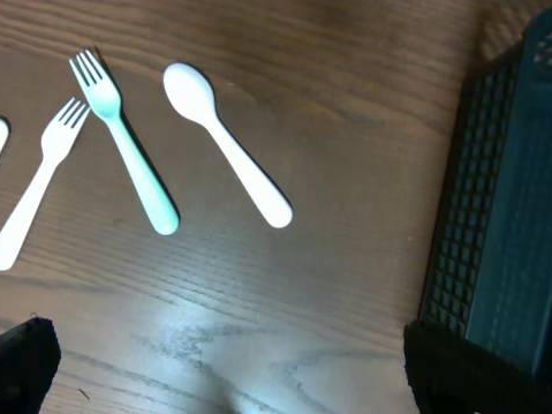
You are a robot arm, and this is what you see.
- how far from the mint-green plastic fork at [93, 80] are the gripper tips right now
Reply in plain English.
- I estimate 274mm.
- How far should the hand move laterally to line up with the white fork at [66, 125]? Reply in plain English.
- Approximately 133mm left.
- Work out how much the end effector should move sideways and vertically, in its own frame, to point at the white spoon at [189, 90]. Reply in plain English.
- Go 30mm left and 23mm up.
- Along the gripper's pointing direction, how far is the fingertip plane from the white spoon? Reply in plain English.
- 243mm from the fingertips.
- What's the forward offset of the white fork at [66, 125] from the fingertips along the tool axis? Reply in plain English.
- The white fork at [66, 125]: 237mm.
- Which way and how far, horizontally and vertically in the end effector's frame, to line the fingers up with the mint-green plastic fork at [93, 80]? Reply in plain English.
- Shift 109mm left and 31mm up.
